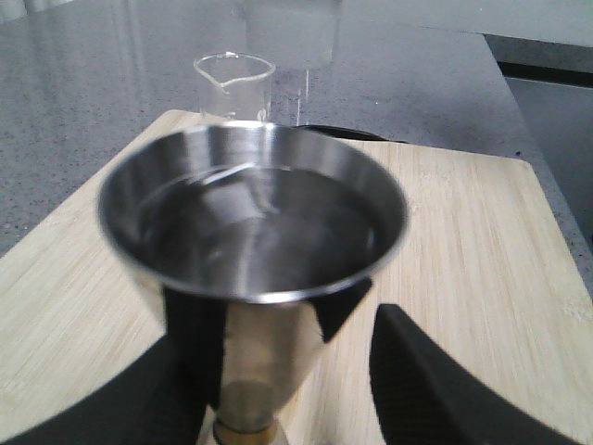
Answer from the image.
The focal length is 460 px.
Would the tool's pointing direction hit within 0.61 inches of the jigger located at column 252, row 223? Nope
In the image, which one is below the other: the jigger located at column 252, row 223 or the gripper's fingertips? The gripper's fingertips
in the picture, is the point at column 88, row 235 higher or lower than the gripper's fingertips Higher
